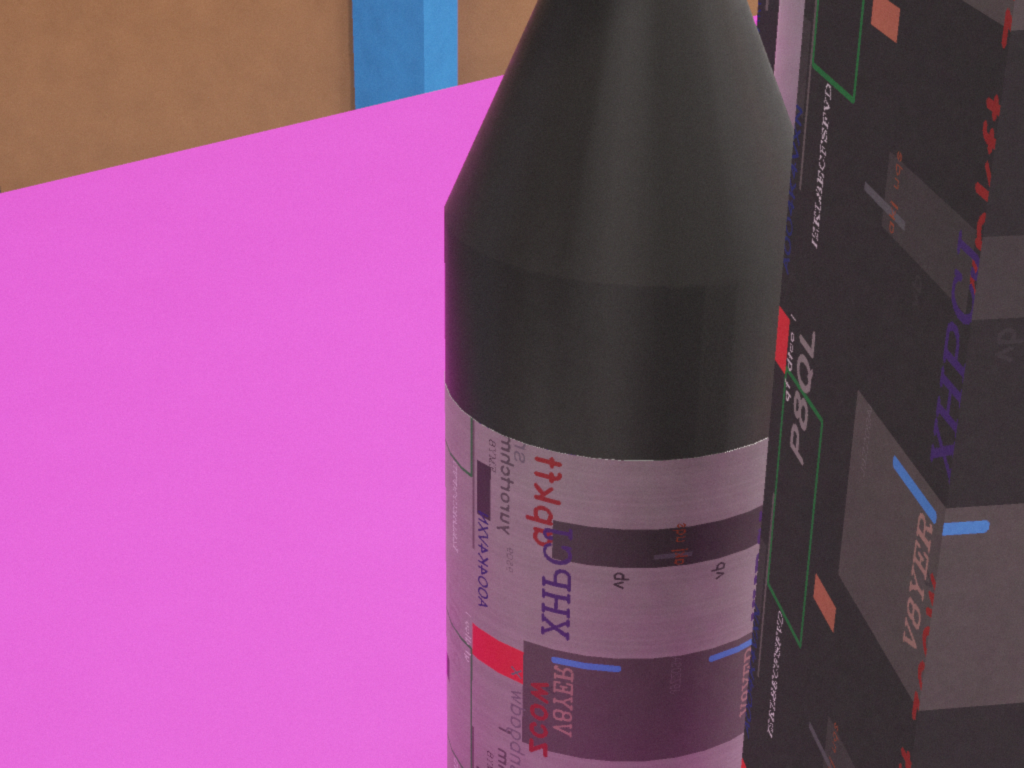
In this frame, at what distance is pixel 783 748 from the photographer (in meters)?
0.225

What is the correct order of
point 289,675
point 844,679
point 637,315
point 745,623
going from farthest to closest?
point 289,675
point 745,623
point 637,315
point 844,679

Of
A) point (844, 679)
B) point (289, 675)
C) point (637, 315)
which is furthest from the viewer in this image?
point (289, 675)

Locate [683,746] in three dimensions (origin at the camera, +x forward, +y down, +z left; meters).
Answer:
(0.360, 0.075, -0.035)

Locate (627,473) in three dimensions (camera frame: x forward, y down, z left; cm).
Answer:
(33.0, 1.7, -2.2)

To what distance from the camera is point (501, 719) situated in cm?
36.7

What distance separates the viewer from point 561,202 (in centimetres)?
31.7

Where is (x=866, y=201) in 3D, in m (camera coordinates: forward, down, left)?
(0.183, -0.019, -0.037)

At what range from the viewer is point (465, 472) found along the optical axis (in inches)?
13.88

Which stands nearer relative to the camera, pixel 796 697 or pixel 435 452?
pixel 796 697

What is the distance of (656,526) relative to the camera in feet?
1.101

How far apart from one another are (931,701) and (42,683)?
1.284 ft

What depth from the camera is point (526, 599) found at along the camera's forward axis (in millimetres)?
350

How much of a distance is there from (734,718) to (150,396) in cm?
38.5

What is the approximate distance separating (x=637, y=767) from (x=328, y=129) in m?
0.704

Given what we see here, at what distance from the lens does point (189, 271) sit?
0.813 m

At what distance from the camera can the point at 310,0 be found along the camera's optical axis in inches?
109.81

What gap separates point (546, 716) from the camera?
35.9 cm

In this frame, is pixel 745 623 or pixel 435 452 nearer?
pixel 745 623

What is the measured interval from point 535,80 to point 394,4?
2.399 metres

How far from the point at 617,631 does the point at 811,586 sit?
13.9 cm

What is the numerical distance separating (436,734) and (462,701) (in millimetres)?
124

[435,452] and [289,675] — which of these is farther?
[435,452]
